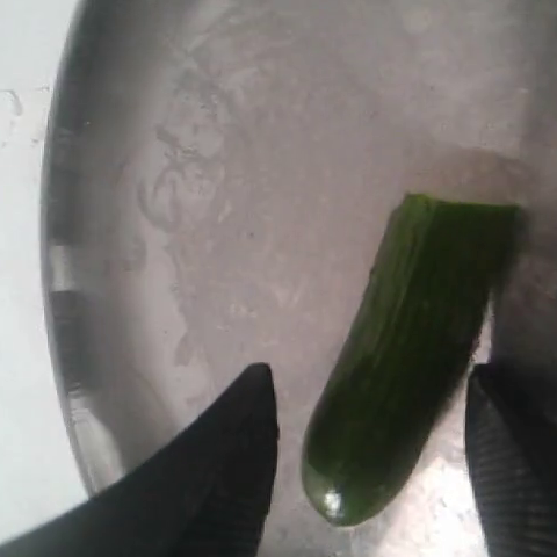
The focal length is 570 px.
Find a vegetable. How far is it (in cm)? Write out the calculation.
Position in the image: (443, 252)
Edges: (336, 525), (463, 203)
Size in the image = sqrt((463 - 336)^2 + (525 - 203)^2) = 346 px
Actual size ≈ 6.8 cm
Depth = focal length * actual size / size in the image = 570 * 6.8 / 346 = 11.2 cm
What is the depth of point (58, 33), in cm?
19.1
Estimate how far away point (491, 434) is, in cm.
8.7
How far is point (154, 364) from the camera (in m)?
0.17
